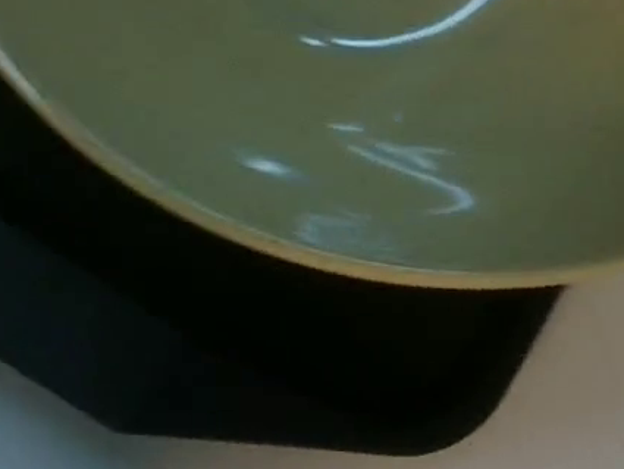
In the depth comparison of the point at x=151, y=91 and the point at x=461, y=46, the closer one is the point at x=151, y=91.
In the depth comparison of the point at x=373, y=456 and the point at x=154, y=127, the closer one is the point at x=154, y=127.
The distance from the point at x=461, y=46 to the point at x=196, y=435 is 4.4 inches.
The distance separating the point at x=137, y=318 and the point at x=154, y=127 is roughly 1.8 inches.
